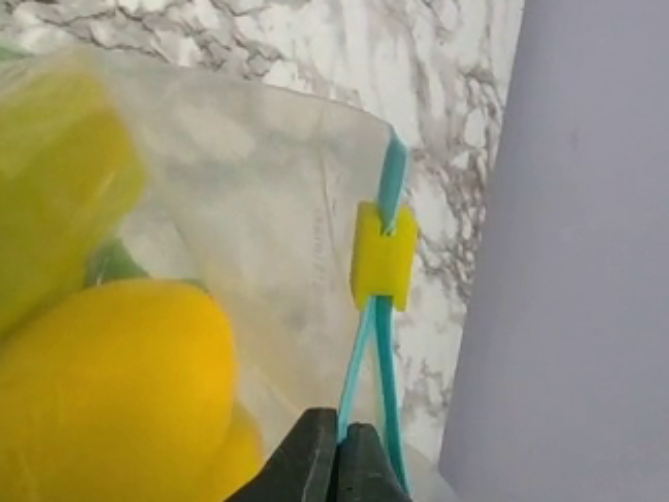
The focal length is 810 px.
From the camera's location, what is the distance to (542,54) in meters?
0.903

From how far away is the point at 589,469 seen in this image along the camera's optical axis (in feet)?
2.569

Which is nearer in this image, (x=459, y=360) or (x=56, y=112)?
(x=56, y=112)

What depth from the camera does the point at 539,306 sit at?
84.0cm

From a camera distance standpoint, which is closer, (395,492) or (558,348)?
(395,492)

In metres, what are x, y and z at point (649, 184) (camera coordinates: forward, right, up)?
(0.820, 0.321, 0.067)

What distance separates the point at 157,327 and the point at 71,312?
24 mm

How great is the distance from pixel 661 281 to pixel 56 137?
69.6 centimetres

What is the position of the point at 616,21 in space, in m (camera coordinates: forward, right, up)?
(0.874, 0.300, 0.242)

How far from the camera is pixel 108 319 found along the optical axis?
0.703ft

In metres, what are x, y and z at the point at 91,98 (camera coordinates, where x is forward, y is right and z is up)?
(0.232, -0.067, 0.042)

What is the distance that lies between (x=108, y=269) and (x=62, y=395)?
1.70 inches

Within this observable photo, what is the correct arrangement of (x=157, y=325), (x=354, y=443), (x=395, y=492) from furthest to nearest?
(x=157, y=325)
(x=354, y=443)
(x=395, y=492)

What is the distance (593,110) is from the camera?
0.863 meters

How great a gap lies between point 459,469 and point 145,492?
687mm

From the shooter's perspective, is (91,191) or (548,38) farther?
(548,38)

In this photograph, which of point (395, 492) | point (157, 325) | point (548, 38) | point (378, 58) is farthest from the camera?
point (548, 38)

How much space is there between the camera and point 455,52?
741mm

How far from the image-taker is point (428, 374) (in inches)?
30.35

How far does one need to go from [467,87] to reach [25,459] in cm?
64.8

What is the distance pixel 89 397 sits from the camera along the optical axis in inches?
8.01

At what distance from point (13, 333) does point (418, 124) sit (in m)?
0.513

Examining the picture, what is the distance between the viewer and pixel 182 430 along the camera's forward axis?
0.207 meters
